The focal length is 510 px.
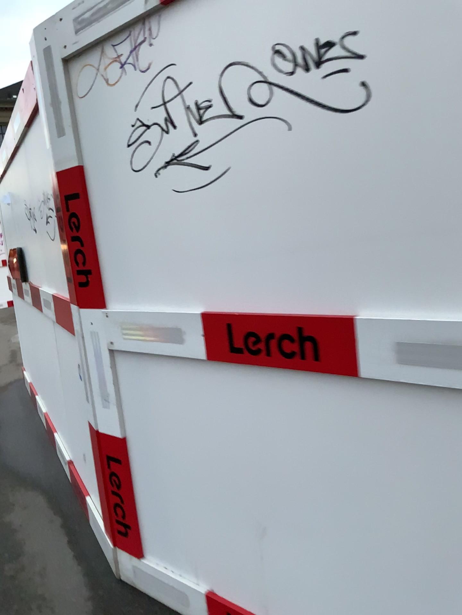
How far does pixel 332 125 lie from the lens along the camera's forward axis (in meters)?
1.15

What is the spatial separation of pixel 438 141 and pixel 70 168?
1325mm

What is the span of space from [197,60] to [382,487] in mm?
1203

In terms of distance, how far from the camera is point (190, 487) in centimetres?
173

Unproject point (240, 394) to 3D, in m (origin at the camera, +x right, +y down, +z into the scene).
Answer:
(0.03, 0.27, 1.50)

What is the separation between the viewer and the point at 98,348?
6.25 feet

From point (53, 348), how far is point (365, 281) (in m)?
2.14

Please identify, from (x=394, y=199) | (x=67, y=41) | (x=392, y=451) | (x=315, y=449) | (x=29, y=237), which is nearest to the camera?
(x=394, y=199)

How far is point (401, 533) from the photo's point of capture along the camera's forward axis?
124 cm

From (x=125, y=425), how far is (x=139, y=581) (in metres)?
0.65

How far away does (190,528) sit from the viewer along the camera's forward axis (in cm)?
177

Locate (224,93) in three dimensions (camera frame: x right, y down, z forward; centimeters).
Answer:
(-2, -54, 133)

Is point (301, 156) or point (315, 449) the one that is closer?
point (301, 156)

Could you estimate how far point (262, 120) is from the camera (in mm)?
1267

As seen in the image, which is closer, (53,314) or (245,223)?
(245,223)

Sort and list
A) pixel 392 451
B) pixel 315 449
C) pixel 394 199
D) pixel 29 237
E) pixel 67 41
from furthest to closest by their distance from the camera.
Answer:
pixel 29 237 → pixel 67 41 → pixel 315 449 → pixel 392 451 → pixel 394 199

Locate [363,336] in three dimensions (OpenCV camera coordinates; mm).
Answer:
(306, 82, 1171)

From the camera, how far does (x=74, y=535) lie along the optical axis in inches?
97.6

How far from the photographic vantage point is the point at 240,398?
150cm

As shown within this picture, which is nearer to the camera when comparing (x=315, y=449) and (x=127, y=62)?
(x=315, y=449)

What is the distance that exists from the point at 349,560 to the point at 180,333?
79 cm

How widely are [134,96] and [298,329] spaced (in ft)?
2.86

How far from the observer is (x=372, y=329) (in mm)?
1154
